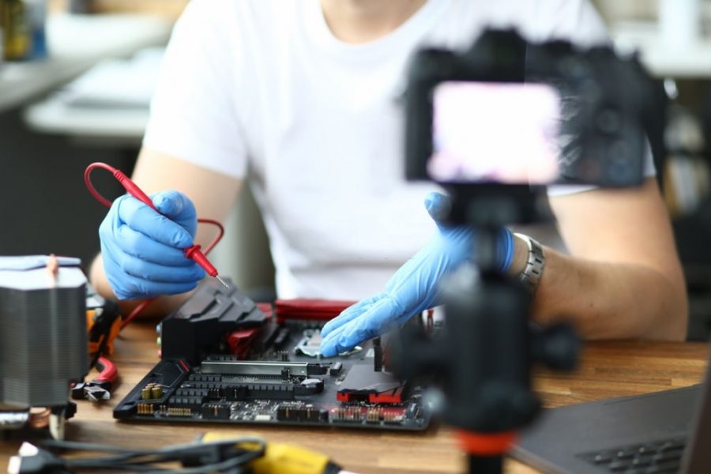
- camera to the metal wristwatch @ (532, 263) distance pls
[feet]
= 4.9
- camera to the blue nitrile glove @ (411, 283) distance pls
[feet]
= 4.5
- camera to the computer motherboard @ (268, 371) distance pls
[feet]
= 4.5
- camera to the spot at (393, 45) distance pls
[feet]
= 5.9
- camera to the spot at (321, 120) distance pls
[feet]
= 6.0
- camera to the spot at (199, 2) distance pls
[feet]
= 6.1
